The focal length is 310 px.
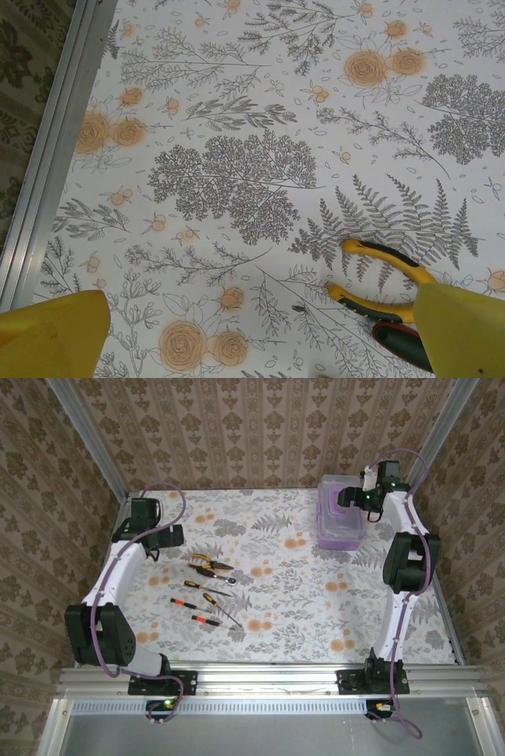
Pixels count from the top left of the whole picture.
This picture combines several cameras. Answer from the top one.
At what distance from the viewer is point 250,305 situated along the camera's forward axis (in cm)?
25.9

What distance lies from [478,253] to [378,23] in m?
0.238

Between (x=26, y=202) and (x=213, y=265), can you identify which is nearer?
(x=213, y=265)

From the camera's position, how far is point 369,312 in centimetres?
23.8

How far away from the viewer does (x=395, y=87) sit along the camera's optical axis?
295mm

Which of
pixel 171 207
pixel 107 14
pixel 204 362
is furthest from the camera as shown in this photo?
pixel 107 14

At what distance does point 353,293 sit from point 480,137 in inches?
7.21

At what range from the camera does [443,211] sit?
0.265m

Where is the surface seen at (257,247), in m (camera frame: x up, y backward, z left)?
(-0.051, -0.269, -0.002)

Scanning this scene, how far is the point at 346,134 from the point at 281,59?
0.335ft

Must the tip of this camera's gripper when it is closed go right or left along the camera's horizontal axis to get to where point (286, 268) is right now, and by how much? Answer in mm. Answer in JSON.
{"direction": "right", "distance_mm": 25}

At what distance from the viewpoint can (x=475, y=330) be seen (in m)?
0.069

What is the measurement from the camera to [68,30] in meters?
0.392

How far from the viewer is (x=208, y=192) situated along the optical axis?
28.4 centimetres

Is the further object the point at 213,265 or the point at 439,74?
the point at 439,74

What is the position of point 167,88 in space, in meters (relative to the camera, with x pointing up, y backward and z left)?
(0.103, -0.312, 0.089)

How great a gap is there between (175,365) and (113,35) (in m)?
0.336

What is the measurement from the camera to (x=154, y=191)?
0.288 m

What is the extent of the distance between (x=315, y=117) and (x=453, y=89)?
0.440 ft

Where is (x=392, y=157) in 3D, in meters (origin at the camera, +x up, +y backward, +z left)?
(0.030, -0.279, -0.125)

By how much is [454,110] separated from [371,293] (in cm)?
18.7

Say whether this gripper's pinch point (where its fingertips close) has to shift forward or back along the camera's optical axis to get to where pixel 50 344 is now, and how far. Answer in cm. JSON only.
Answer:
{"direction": "back", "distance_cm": 2.4}

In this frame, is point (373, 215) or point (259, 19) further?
point (259, 19)

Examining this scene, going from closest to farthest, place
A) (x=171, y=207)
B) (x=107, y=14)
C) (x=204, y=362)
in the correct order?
(x=204, y=362)
(x=171, y=207)
(x=107, y=14)

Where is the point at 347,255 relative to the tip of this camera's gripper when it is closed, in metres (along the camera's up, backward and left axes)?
(-0.022, -0.169, -0.077)

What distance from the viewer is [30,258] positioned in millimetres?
298

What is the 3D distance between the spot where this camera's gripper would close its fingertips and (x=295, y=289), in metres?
0.176
